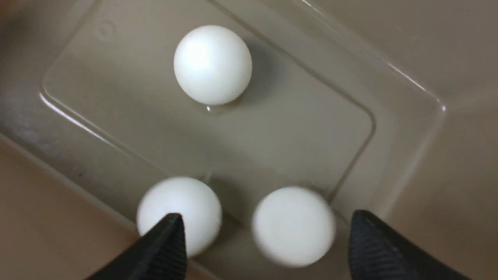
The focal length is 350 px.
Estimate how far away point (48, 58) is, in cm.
19.2
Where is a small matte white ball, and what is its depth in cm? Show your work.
Location: (180, 195)
Edges: (144, 195), (219, 230)
Size in the image = √((219 − 144)² + (230 − 195)²) = 83 px
Real size ≈ 3.9 cm
Depth = focal length × real size ÷ size in the image = 350 × 3.9 ÷ 83 = 16.4 cm
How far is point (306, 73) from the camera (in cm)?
21.1
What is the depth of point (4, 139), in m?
0.186
